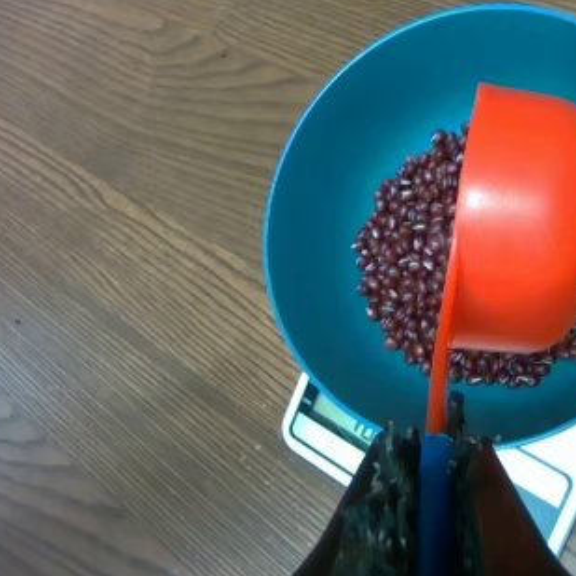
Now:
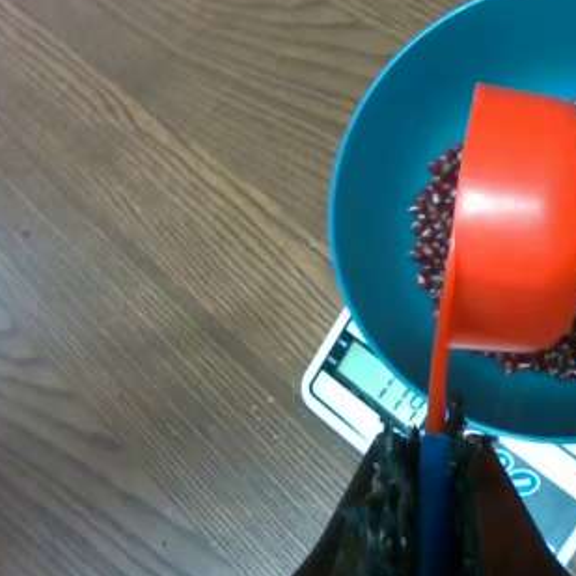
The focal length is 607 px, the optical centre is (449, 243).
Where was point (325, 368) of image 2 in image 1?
[301, 409]
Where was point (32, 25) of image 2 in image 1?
[3, 125]
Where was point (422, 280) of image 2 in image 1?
[371, 312]
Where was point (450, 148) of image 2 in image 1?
[383, 183]
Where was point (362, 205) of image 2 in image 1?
[300, 251]
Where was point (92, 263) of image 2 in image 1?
[80, 341]
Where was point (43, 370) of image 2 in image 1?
[46, 449]
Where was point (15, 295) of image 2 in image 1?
[14, 382]
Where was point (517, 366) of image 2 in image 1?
[470, 381]
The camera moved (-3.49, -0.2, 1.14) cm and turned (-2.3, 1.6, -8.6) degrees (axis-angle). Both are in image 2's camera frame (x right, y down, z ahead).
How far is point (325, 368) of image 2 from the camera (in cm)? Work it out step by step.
Match in image 1: (301, 409)
Lens distortion: small
Without the rotation = (301, 409) rotated by (2.3, -1.6, 8.6) degrees = (263, 359)
Disparity in x = 263 - 325 = -62 px
Pixels from centre = 263 - 449 = -186 px
Depth = (focal length × move right - pixels from centre × move ahead) / disparity = (607 × (-3.49) - (-186) × 1.14) / (-62) = (-2118.43 - (-212.04)) / (-62) = -1906.39 / (-62) = 30.7 cm
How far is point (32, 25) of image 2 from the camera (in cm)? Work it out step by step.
Match in image 1: (3, 125)
Lens distortion: too large to triangulate
Estimated depth ≈ 44.0 cm
